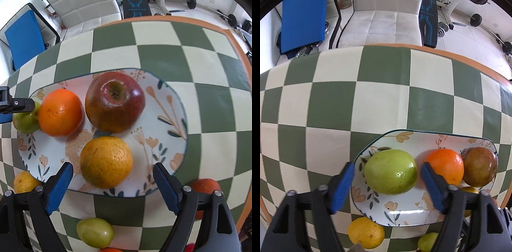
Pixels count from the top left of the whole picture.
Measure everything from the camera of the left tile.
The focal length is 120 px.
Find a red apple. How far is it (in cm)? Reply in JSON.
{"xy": [115, 102], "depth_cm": 10.0}
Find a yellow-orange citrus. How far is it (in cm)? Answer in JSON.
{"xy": [106, 161], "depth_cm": 10.3}
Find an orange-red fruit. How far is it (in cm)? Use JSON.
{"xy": [204, 186], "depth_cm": 9.9}
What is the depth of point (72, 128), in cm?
14.1
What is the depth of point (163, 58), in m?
0.149
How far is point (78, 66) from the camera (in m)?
0.185
